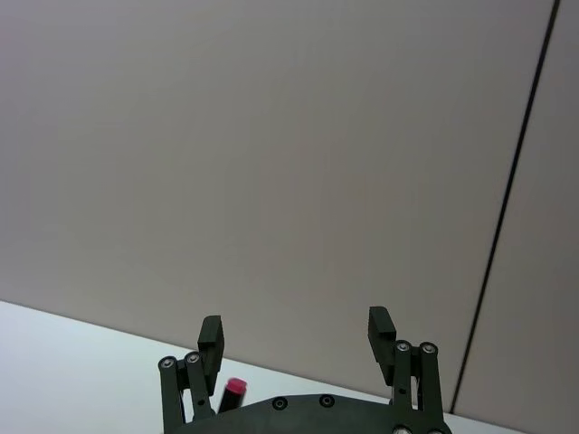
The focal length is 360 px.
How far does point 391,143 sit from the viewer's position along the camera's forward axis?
314 mm

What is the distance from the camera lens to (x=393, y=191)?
32.7 centimetres

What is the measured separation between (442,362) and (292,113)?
0.296 meters

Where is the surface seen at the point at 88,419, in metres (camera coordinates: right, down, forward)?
(-0.205, 0.209, 0.364)

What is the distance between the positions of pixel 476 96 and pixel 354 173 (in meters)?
0.116

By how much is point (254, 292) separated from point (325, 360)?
0.375 feet

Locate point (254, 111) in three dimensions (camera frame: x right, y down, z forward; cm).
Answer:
(-3.1, -10.2, 34.3)

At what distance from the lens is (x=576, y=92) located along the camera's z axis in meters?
0.260

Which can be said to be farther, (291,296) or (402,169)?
(291,296)

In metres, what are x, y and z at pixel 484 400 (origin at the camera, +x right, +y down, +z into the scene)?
(0.206, 0.192, 0.368)

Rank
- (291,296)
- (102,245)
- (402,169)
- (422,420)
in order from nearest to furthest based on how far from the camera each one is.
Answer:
(422,420), (402,169), (291,296), (102,245)

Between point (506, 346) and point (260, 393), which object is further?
point (260, 393)

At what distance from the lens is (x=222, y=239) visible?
403 mm

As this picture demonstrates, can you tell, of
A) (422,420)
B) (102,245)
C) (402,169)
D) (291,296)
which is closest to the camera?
(422,420)

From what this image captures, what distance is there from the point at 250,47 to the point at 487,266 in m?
0.295

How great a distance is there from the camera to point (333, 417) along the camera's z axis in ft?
0.324

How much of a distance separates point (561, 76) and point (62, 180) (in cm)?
52.1

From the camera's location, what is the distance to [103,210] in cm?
44.3

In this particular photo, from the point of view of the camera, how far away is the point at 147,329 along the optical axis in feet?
1.597

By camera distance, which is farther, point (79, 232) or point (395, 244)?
point (79, 232)

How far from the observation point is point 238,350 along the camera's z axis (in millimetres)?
449

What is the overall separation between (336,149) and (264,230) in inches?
4.55

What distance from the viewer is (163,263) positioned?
17.41 inches
